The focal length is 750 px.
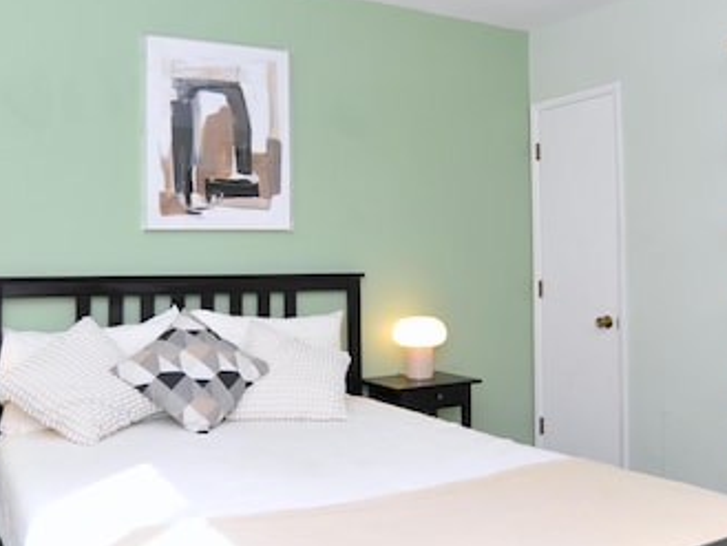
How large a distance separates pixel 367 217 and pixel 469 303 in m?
0.77

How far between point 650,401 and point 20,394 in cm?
286

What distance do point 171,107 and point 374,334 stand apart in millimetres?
1478

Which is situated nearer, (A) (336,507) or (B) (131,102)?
(A) (336,507)

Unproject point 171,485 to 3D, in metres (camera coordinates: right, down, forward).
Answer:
(-0.50, 0.55, 1.92)

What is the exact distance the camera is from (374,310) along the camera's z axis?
12.6ft

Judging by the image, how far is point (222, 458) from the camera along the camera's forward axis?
7.35ft

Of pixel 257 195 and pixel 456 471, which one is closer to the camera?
pixel 456 471

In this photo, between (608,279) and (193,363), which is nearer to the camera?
(193,363)

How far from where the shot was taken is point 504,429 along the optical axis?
421 cm

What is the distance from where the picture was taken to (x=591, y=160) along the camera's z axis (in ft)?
13.3

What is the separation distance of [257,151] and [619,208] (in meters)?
1.84

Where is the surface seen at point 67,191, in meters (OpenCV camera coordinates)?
(-1.24, -0.34, 3.12)

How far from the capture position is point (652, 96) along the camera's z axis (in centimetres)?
375

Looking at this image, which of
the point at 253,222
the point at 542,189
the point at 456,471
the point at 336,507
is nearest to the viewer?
the point at 336,507

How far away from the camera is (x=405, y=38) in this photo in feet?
13.1

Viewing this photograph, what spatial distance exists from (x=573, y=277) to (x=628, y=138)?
0.77 m

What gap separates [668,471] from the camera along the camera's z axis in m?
3.65

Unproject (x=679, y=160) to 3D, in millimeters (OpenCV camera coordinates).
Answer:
(1476, -523, 3636)

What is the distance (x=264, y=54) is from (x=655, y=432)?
8.56 feet

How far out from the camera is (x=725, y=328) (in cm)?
344

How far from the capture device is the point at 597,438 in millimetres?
3973

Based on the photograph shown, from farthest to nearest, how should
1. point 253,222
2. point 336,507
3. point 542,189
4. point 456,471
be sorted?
point 542,189 > point 253,222 > point 456,471 > point 336,507
